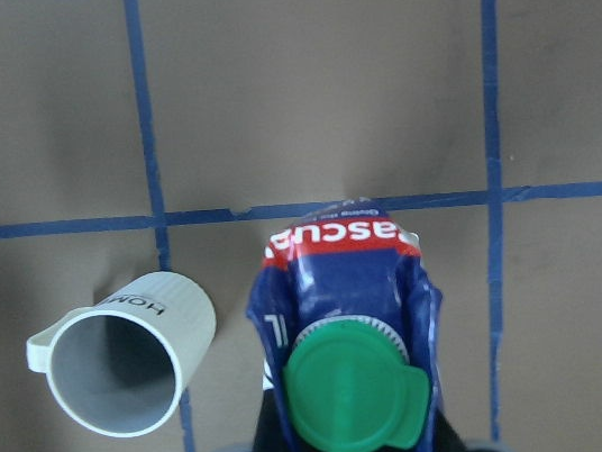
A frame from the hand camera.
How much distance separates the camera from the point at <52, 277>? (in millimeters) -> 411
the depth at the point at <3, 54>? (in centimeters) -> 38.1
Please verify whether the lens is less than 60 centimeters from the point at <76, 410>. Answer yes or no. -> Yes
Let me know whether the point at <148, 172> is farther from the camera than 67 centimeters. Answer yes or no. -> No
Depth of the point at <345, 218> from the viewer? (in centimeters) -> 15.6
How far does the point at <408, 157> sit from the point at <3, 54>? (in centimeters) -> 30.1
